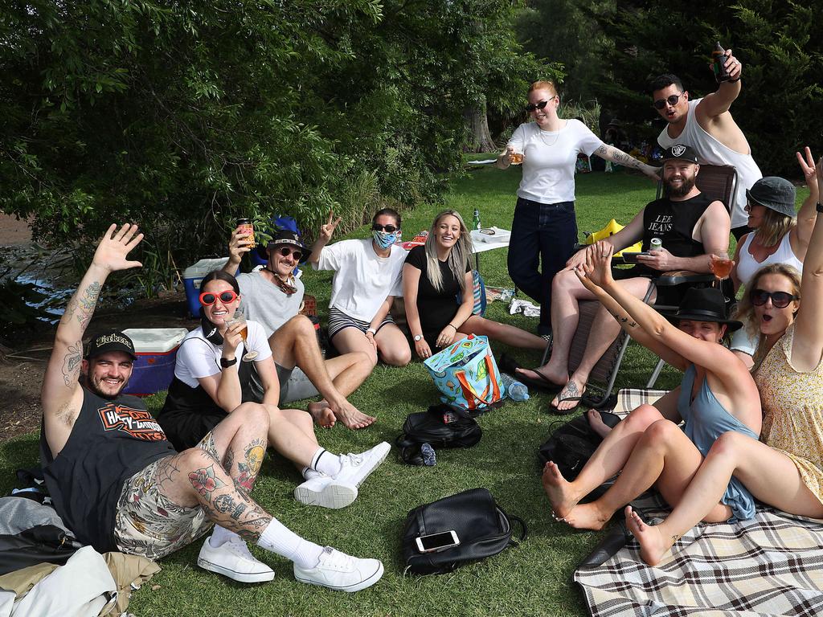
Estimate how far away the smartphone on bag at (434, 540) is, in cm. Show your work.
Opposite edges: (416, 546), (458, 537)
Real size ≈ 20.6 cm
Apparent size = √((458 − 416)² + (546 − 537)²) = 43 px
Focal length ≈ 660 px
Depth = focal length × real size ÷ apparent size = 660 × 20.6 ÷ 43 = 316.2 cm
